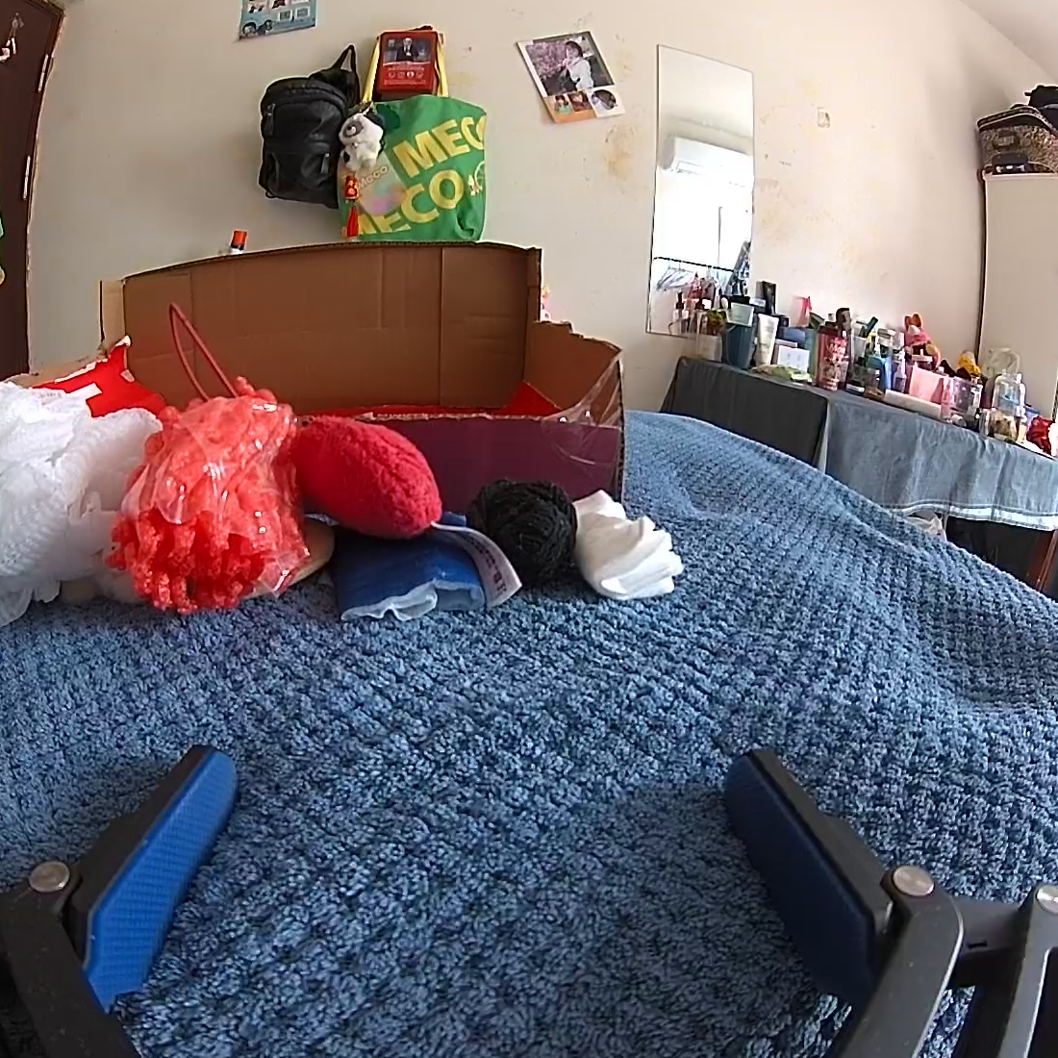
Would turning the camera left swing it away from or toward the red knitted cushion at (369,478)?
toward
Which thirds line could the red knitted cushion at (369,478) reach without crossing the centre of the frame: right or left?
left
